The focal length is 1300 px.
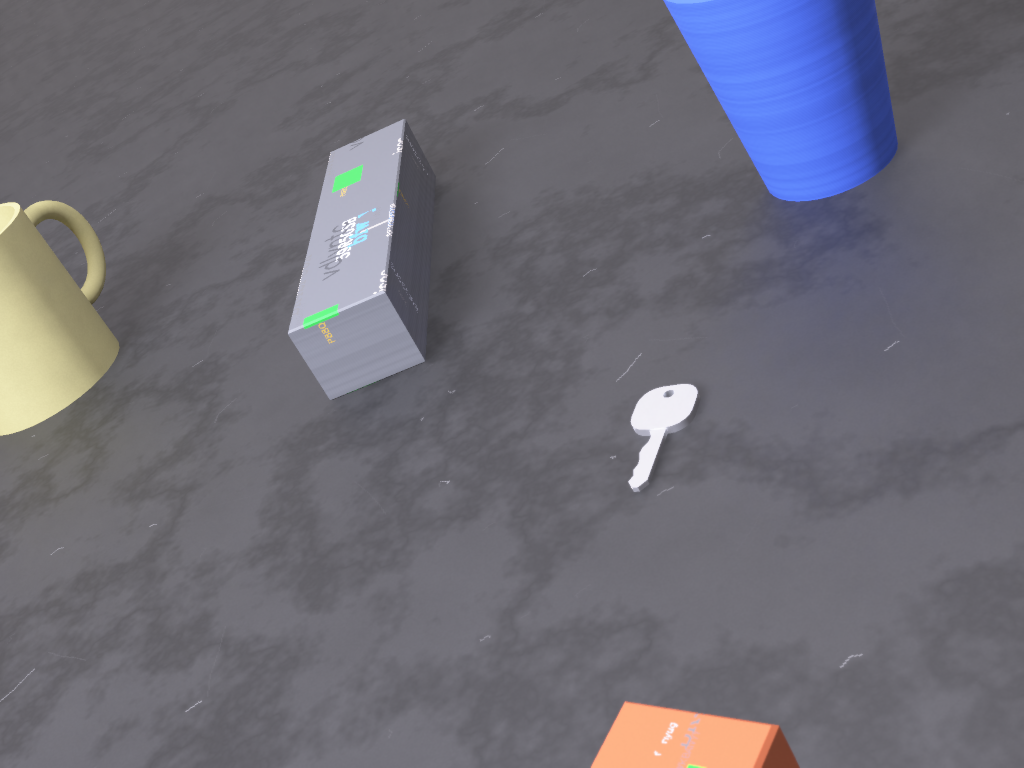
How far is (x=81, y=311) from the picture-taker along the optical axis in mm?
667

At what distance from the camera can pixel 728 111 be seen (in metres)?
0.49

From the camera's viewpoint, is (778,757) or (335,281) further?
(335,281)

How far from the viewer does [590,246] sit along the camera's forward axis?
549 mm

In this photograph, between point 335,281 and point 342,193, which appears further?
point 342,193

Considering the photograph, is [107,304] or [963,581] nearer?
[963,581]

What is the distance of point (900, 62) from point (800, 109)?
4.53 inches

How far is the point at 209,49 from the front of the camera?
3.889 feet

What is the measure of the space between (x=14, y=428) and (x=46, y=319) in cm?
6.0

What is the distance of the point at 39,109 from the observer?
4.291 ft

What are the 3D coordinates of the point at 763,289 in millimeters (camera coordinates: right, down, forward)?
(90, -34, 465)

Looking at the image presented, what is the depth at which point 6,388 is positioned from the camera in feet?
2.12

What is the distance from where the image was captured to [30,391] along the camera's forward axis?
649 mm

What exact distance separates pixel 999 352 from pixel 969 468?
0.163ft

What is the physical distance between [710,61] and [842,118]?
2.06 inches

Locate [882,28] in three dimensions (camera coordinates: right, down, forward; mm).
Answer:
(169, -162, 596)

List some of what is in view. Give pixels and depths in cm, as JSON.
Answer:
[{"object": "box", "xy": [368, 264], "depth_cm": 54.0}, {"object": "mug", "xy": [47, 318], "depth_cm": 64.6}]

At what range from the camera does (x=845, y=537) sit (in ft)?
1.15
